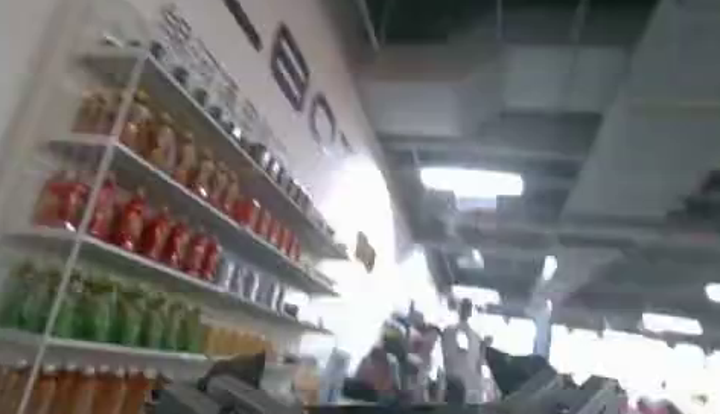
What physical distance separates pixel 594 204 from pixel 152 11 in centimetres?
579.0

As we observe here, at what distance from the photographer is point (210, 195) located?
222.0 centimetres

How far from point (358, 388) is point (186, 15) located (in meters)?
3.47

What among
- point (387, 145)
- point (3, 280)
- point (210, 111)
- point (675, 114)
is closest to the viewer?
point (3, 280)

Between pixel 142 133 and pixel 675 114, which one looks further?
pixel 675 114

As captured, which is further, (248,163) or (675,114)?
(675,114)

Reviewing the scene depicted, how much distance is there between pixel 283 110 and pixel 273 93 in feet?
0.66

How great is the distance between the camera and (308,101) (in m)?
4.06

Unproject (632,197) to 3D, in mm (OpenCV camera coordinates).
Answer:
(3199, -112, 5934)

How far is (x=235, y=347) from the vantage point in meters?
2.72

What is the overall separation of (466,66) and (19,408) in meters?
4.43

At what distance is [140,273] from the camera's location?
1.92 metres

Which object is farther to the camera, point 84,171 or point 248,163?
point 248,163

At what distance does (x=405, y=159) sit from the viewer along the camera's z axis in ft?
23.10

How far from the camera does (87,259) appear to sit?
1717 mm

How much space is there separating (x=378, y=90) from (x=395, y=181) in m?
2.12

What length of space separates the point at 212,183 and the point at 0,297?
93.0cm

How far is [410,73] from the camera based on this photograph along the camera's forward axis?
4.98m

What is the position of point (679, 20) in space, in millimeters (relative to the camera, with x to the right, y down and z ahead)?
(2109, -1224, 3401)

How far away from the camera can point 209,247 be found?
86.70 inches

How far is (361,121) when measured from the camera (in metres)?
5.50

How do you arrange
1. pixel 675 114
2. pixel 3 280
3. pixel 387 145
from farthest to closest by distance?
pixel 387 145 > pixel 675 114 > pixel 3 280

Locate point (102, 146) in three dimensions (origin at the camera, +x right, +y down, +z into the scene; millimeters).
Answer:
(-805, -187, 1578)
